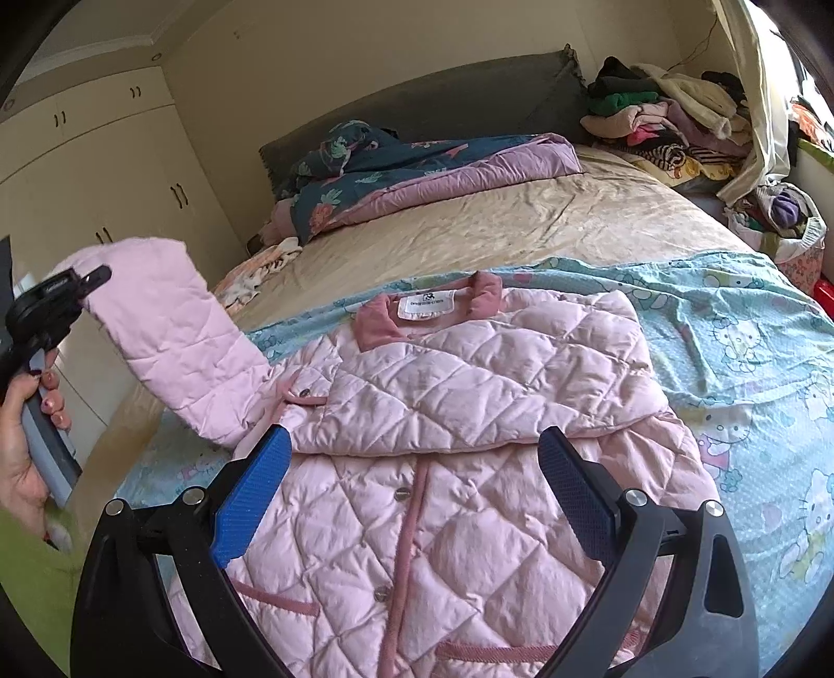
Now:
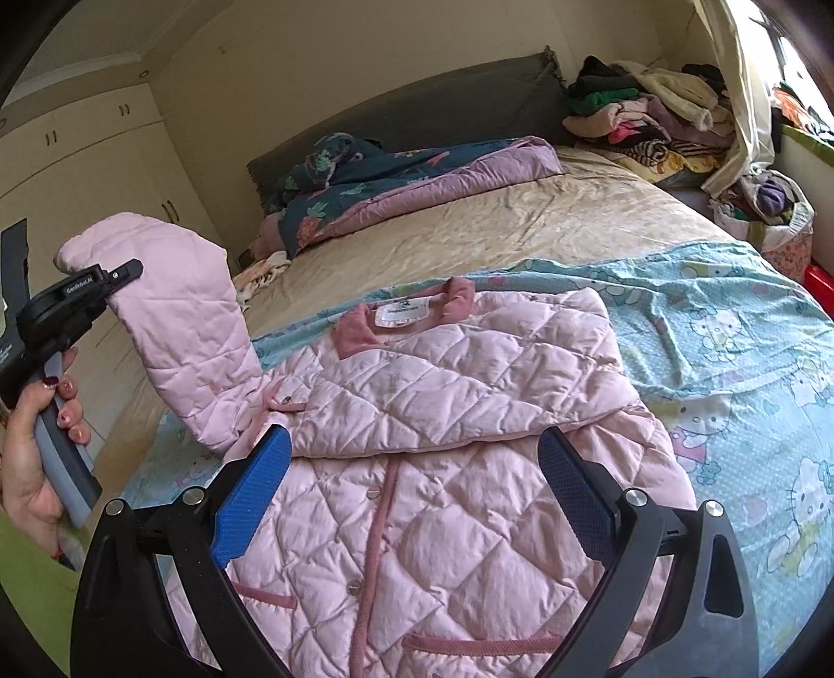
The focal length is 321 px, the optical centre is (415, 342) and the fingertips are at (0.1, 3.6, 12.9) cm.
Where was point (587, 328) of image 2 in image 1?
[621, 331]
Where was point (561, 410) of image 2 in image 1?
[597, 414]
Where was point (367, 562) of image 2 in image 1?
[397, 568]
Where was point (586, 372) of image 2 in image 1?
[620, 376]
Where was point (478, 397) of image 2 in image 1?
[513, 397]
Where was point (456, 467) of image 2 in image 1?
[490, 469]
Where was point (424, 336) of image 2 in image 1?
[454, 331]
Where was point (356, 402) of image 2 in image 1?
[383, 398]
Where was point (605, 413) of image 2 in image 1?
[639, 418]
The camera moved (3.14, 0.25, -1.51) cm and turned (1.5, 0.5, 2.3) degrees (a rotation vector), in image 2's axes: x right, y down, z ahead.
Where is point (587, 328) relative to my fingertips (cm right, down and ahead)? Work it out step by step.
In image 1: (621, 331)
Lens distortion: too large to triangulate
Depth by eye ≈ 31.0 cm
Right of the camera ≈ 18.5 cm
Down from the camera ≈ -1.5 cm
From the fingertips = (right, down, depth) - fingertips = (18.5, -1.5, 31.0) - (0.1, 3.6, 12.9) = (18.4, -5.1, 18.1) cm
Between the fingers? no
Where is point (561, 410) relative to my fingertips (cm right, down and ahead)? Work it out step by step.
In image 1: (597, 414)
Lens distortion: too large to triangulate
Depth by eye ≈ 25.9 cm
Right of the camera ≈ 12.9 cm
Down from the camera ≈ 6.0 cm
From the fingertips = (right, down, depth) - fingertips = (12.9, 6.0, 25.9) - (0.1, 3.6, 12.9) = (12.8, 2.4, 13.0) cm
Between the fingers? no
